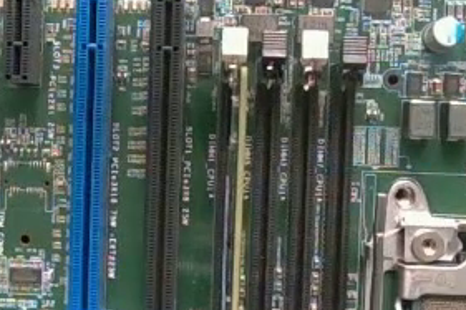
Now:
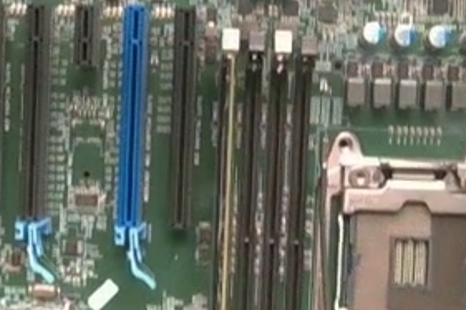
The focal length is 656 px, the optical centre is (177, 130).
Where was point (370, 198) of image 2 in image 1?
[443, 276]
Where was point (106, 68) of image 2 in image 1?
[53, 85]
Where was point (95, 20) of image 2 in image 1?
[34, 14]
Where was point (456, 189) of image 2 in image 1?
out of view
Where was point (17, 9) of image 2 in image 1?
out of view
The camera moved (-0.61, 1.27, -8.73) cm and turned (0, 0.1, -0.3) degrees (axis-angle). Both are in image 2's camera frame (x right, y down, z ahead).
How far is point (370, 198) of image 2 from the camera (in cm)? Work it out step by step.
In image 1: (443, 276)
Lens distortion: small
With the camera's turn undone = (443, 276) rotated by (0, -0.1, 0.3) degrees = (441, 277)
Shift in y = 277 − 198 = 79 px
Pixels from centre = 277 − 130 = 147 px
Depth = (focal length × move down − pixels from centre × move ahead) / shift = (656 × 1.27 − 147 × (-8.73)) / 79 = (833.12 − (-1283.31)) / 79 = 2116.43 / 79 = 26.8 cm
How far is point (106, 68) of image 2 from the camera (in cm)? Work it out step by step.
In image 1: (53, 85)
Lens distortion: small
With the camera's turn undone = (53, 85) rotated by (0, -0.1, 0.3) degrees = (52, 84)
Shift in x = 52 − 106 = -54 px
Pixels from centre = 52 − 177 = -125 px
Depth = (focal length × move right − pixels from centre × move ahead) / shift = (656 × (-0.61) − (-125) × (-8.73)) / (-54) = (-400.16 − 1091.25) / (-54) = -1491.41 / (-54) = 27.6 cm
